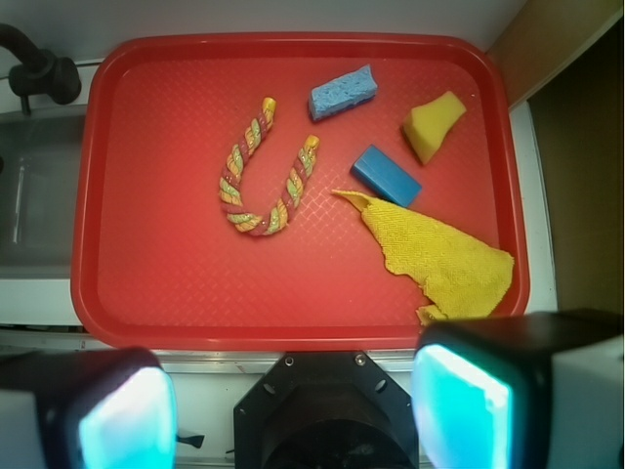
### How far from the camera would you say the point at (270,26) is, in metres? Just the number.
0.293

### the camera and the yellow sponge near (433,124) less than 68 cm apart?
Yes

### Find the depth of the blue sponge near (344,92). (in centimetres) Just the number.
29.0

